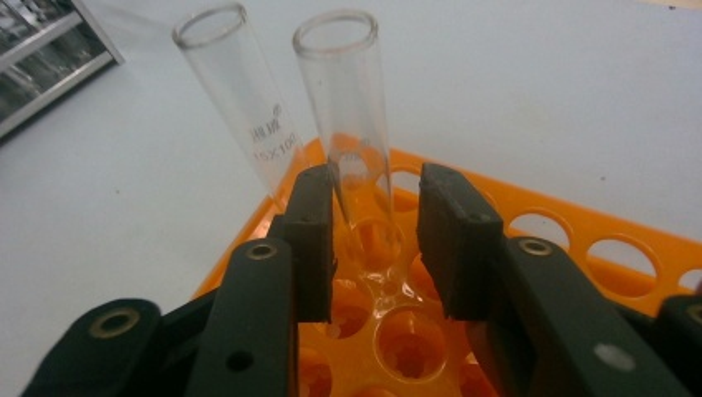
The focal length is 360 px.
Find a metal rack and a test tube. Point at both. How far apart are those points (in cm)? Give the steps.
Metal rack: pixel (76, 22), depth ≈ 24.2 cm
Test tube: pixel (216, 40), depth ≈ 6.9 cm
Offset across the image ≈ 18.3 cm
Depth offset = 24.2 − 6.9 = 17.3 cm
Straight-line distance = √(offset across the image² + depth offset²) = √(18.3² + 17.3²) = 25.2 cm
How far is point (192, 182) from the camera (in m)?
0.20
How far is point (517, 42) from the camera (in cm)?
23.6
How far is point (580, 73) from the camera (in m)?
0.21
